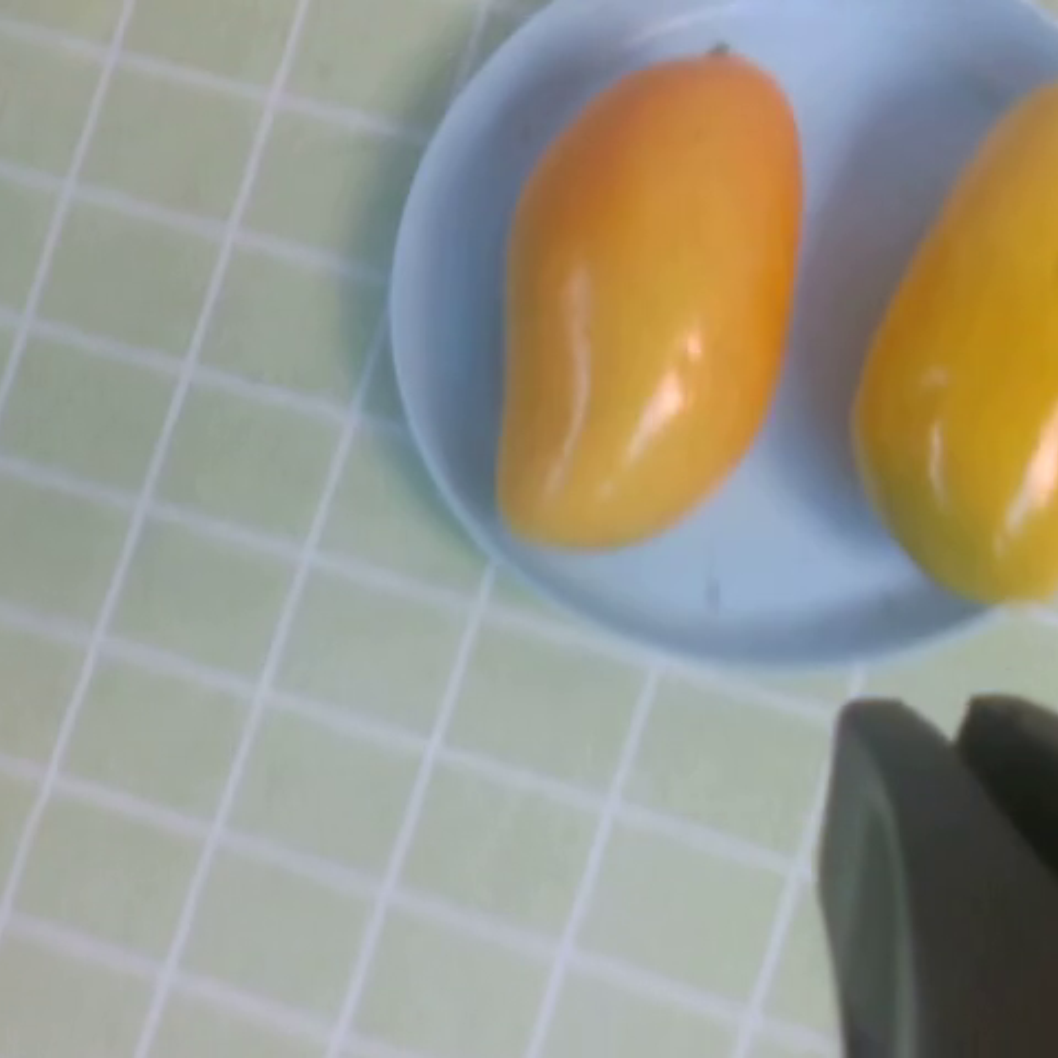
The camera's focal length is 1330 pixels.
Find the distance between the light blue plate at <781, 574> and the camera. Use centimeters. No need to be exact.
34 cm
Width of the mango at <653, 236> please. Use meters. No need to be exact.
0.07 m
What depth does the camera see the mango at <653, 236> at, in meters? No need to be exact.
0.30 m
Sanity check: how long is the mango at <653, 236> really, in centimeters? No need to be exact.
11 cm
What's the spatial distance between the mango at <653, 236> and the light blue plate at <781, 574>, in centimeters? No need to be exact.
10 cm
